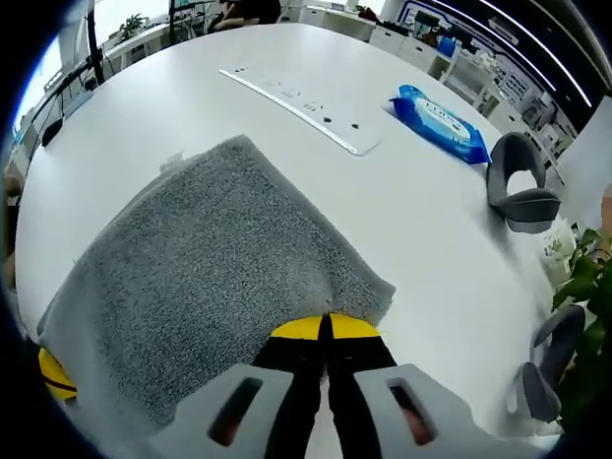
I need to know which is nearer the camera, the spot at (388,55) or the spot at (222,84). The spot at (222,84) is in front.
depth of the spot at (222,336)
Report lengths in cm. 10.1 centimeters or so.
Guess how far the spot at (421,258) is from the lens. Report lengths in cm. Somewhere near 15.4 centimeters.
